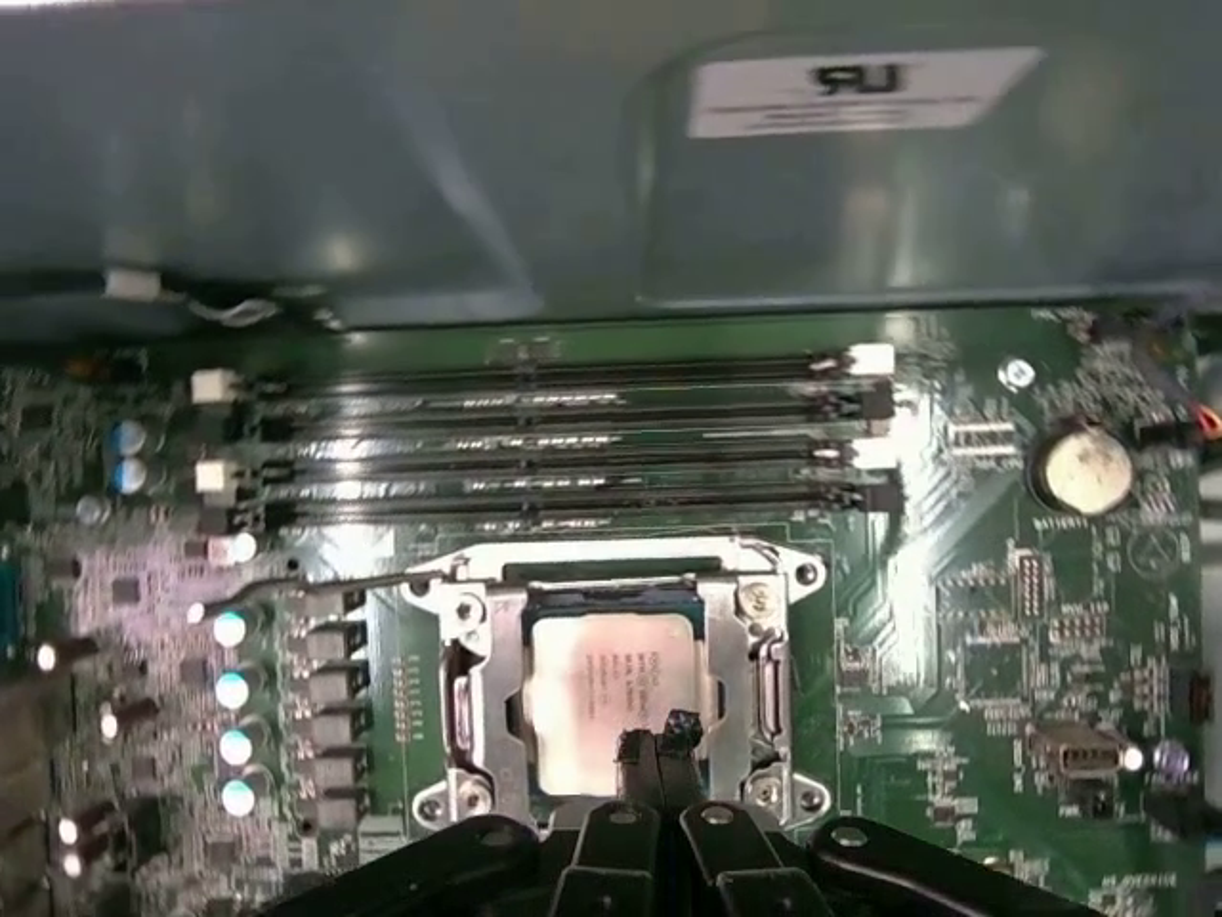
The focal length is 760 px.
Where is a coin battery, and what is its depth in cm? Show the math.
Location: (1083, 465)
Edge pixels: (1052, 441), (1116, 506)
Size in the image = sqrt((1116 - 1052)^2 + (506 - 441)^2) = 91 px
Real size ≈ 2.2 cm
Depth = focal length * real size / size in the image = 760 * 2.2 / 91 = 18.4 cm
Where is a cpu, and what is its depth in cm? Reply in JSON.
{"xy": [606, 681], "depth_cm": 17.8}
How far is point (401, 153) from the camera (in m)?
0.088
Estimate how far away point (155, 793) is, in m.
0.190
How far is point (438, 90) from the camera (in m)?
0.073
